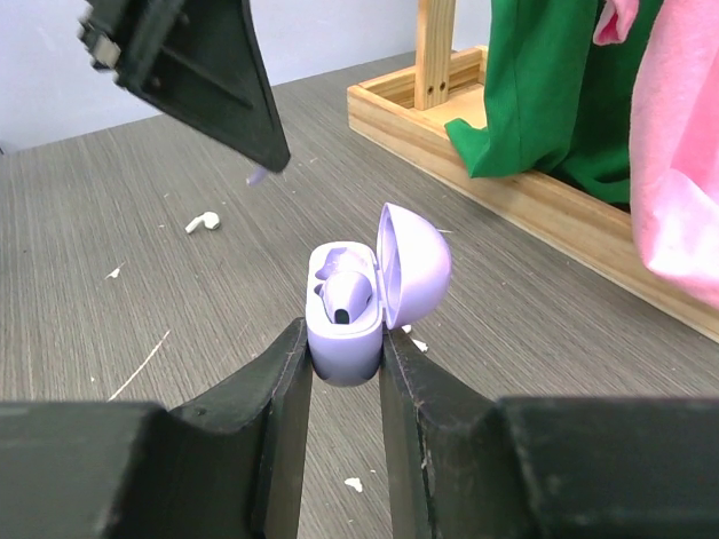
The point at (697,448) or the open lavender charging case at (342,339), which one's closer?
That would be the point at (697,448).

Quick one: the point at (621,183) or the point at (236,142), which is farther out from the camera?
The point at (621,183) sits farther back.

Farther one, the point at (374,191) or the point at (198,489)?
My answer is the point at (374,191).

